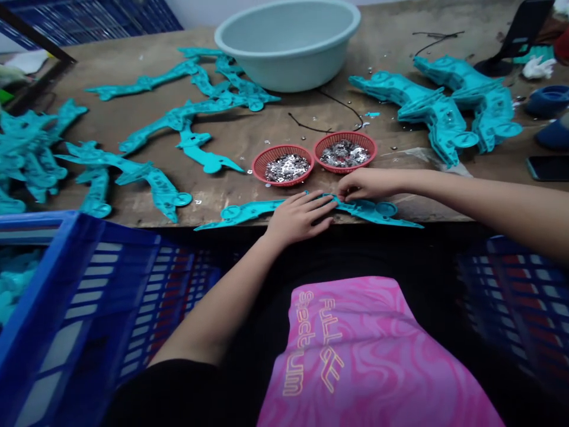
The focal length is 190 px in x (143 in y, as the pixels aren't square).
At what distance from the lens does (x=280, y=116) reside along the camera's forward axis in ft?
1.791

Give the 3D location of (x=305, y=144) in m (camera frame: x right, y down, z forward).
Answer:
(0.057, -0.233, 0.481)

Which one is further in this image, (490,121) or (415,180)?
(490,121)

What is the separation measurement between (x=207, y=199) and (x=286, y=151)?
0.783ft

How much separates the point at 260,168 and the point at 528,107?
2.157ft

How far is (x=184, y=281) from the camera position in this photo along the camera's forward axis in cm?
59.7

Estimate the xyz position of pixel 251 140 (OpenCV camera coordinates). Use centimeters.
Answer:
(-8.3, -25.9, 53.5)

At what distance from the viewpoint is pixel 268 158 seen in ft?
1.543

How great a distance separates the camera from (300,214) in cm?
34.6

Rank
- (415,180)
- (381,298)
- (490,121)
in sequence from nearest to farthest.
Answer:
(415,180), (381,298), (490,121)

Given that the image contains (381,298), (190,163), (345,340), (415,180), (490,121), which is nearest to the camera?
(345,340)

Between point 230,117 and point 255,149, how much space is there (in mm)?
186

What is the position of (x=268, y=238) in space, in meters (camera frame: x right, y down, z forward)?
(-0.025, 0.058, 0.360)

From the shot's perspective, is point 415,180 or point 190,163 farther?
point 190,163

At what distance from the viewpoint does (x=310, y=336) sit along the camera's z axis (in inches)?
9.38

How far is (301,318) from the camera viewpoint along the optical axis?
0.267 meters

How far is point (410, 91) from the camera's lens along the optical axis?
1.273 feet

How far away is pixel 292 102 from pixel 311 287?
0.639m

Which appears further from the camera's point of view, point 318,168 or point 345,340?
point 318,168

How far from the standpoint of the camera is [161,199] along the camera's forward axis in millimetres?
503

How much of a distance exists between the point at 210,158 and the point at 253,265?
369 millimetres

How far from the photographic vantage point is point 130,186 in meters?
0.576

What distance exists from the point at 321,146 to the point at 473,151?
344 millimetres
